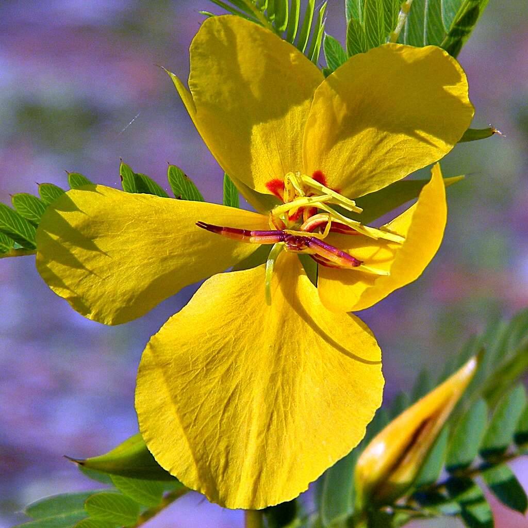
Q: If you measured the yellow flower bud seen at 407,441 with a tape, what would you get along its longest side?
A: It's about 15 mm long.
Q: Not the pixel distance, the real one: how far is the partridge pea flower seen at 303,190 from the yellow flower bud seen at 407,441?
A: It's about 23 mm.
